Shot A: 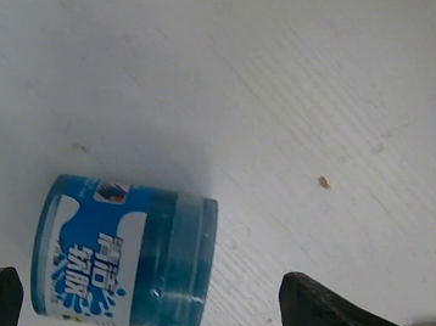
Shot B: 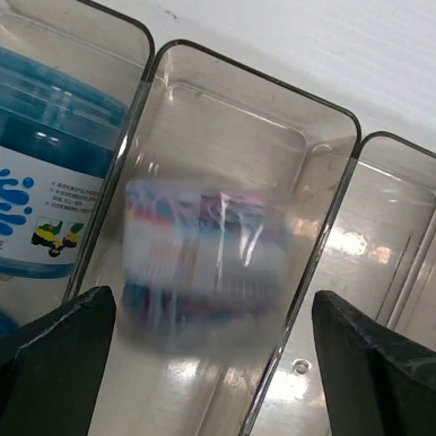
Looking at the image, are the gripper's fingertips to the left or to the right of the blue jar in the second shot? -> Right
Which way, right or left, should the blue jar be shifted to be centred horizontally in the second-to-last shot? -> Right
